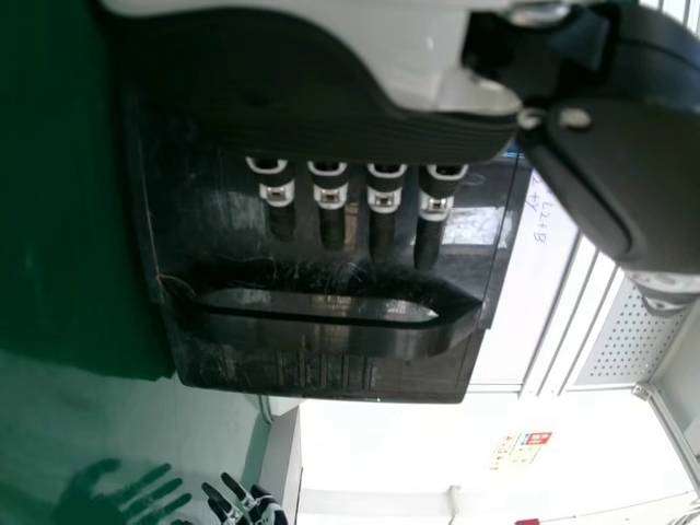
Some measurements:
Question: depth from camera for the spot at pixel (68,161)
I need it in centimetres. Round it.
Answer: Around 20 centimetres

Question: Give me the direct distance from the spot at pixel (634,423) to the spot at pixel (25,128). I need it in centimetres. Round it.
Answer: Around 141 centimetres

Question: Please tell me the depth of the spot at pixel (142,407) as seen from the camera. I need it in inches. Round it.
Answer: Around 11 inches

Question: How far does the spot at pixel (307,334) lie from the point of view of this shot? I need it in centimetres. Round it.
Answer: Around 26 centimetres

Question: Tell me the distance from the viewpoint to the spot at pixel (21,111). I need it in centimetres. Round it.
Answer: Around 15 centimetres

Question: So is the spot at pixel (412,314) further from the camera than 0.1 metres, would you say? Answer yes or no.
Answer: Yes

